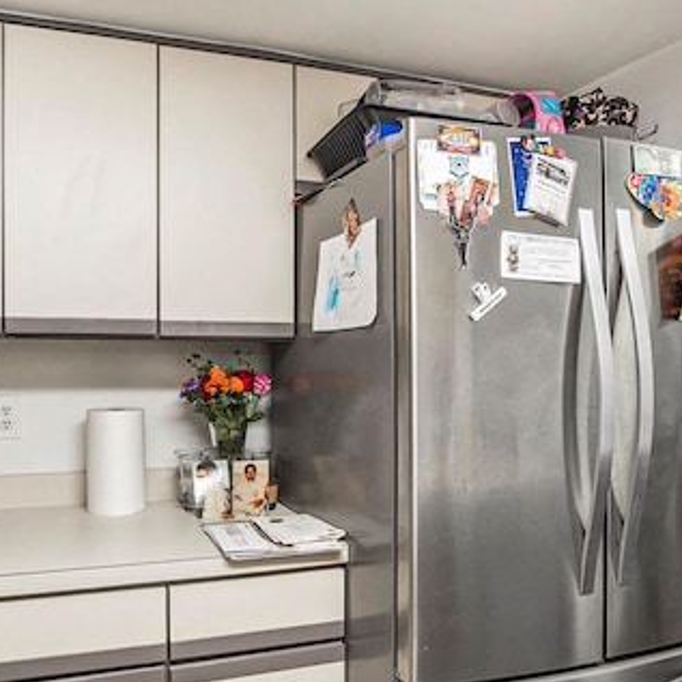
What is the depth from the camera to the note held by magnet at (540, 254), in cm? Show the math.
Edges: (499, 254), (580, 261)
Real size across the line of sight: about 16.6 cm
Size in pixels = sqrt((580 - 499)^2 + (261 - 254)^2) = 81 px
Focal length: about 740 px
Distance = focal length * real size / size in pixels = 740 * 16.6 / 81 = 151.7 cm
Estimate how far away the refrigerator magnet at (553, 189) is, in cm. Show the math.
Edges: (554, 154), (545, 220)
Real size across the line of sight: about 13.6 cm
Size in pixels = sqrt((554 - 545)^2 + (220 - 154)^2) = 67 px
Distance = focal length * real size / size in pixels = 740 * 13.6 / 67 = 150.2 cm
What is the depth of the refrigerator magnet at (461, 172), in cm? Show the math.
Edges: (416, 176), (498, 176)
Real size across the line of sight: about 16.1 cm
Size in pixels = 498 - 416 = 82 px
Distance = focal length * real size / size in pixels = 740 * 16.1 / 82 = 145.3 cm
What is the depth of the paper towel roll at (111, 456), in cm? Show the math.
Edges: (115, 408), (115, 517)
Real size across the line of sight: about 29.7 cm
Size in pixels = 517 - 408 = 109 px
Distance = focal length * real size / size in pixels = 740 * 29.7 / 109 = 201.6 cm
